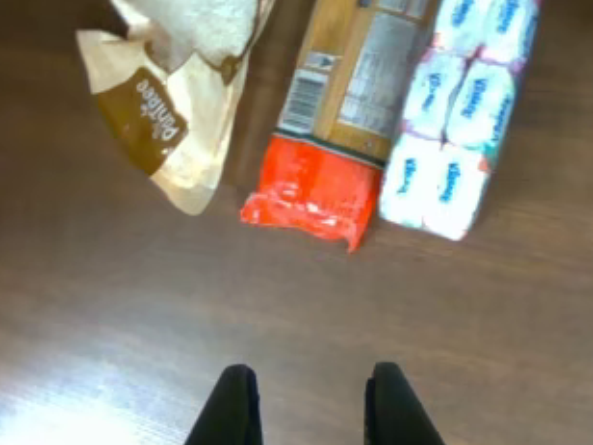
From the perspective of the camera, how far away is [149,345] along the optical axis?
1.631 ft

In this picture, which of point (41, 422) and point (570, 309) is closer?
point (570, 309)

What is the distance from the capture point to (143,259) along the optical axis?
50.0 centimetres

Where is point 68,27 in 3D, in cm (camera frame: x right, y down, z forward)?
(-18.9, -16.3, 52.7)

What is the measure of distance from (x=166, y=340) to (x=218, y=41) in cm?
22.8

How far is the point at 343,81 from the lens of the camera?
0.421 meters

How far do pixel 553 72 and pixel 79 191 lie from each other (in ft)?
1.229

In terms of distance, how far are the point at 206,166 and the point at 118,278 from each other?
12.2 cm

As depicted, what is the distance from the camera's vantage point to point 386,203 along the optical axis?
37.0cm

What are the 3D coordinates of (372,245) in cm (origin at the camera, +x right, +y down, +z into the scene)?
(5.5, 1.6, 44.6)

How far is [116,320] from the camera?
1.659 ft

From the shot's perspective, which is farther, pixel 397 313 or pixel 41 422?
pixel 41 422

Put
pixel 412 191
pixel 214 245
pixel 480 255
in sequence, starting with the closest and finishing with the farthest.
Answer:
1. pixel 412 191
2. pixel 480 255
3. pixel 214 245

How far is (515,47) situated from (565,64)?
7.6cm

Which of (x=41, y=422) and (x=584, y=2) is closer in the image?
(x=584, y=2)

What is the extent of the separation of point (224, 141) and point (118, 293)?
0.149 m

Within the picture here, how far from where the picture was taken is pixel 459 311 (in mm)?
427

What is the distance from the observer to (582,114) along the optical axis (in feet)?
1.325

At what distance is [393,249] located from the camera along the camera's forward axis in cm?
44.1

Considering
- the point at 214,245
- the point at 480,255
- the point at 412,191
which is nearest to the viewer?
the point at 412,191

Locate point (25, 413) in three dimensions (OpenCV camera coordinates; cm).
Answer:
(-21.5, 15.1, 52.8)

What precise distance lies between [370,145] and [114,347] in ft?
0.843

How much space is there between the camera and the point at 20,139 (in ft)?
1.764
